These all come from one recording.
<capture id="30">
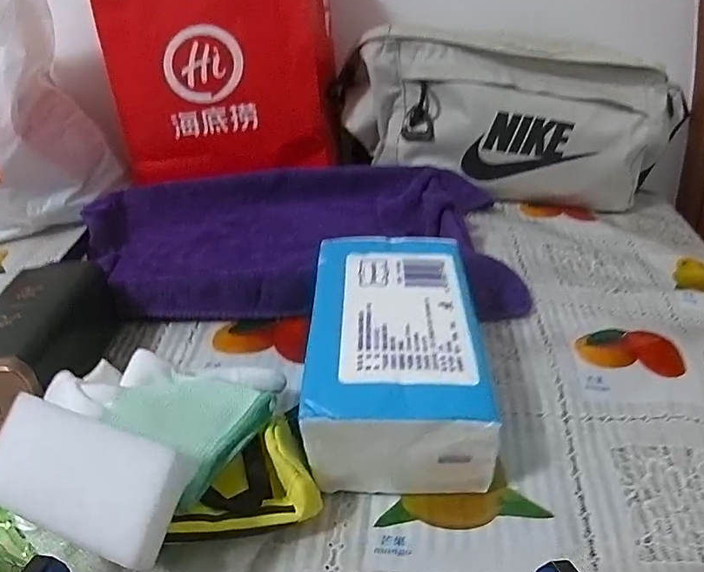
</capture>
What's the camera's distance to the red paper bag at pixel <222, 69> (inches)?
20.1
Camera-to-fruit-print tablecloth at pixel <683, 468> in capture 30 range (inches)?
9.8
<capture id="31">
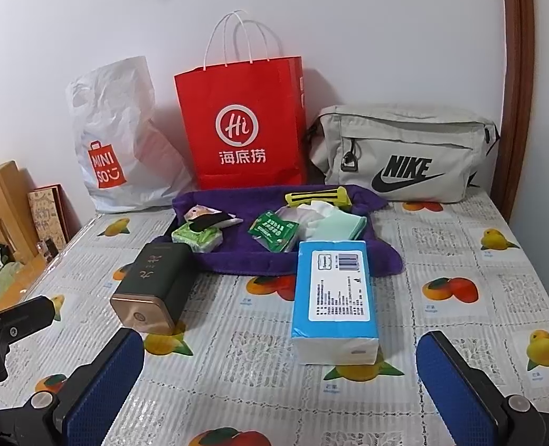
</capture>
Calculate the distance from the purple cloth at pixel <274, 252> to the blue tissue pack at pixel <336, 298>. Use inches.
5.8
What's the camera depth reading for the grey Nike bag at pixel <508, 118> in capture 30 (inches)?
19.7
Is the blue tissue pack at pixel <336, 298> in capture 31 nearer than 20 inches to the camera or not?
Yes.
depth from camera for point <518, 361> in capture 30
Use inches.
13.0
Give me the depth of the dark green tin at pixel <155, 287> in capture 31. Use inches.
14.9
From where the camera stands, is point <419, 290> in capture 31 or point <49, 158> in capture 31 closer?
point <419, 290> in capture 31
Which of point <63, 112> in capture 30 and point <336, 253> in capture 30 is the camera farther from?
point <63, 112> in capture 30
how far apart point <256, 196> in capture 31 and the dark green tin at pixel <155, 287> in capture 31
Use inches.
12.0
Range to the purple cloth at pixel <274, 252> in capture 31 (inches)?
18.3
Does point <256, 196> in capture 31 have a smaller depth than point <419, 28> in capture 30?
No.
